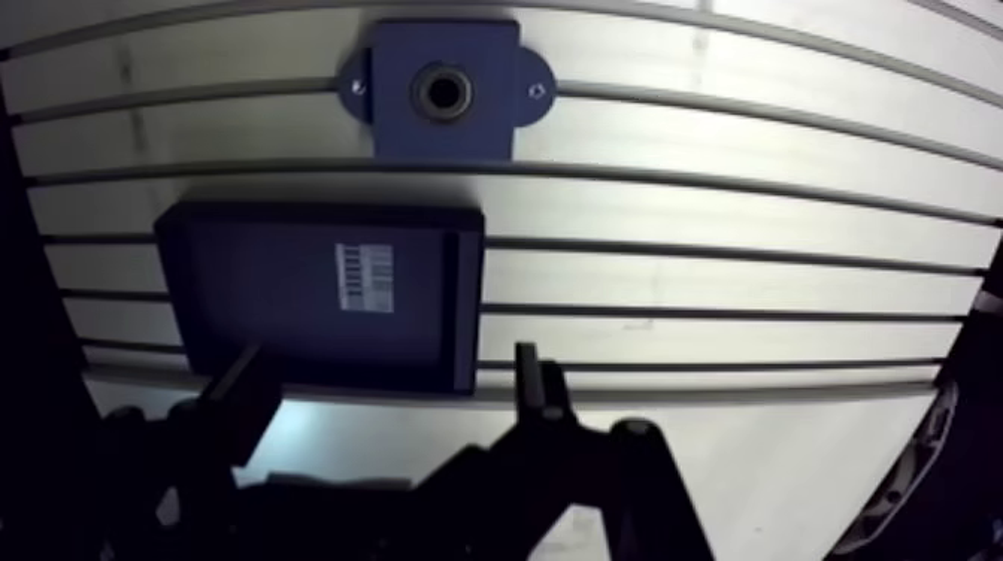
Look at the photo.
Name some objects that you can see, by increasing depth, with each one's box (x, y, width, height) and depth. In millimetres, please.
dark blue box: [372, 21, 147, 140]; 270 mm
blue mounting block: [337, 21, 218, 142]; 281 mm
dark blue box: [155, 201, 329, 193]; 370 mm

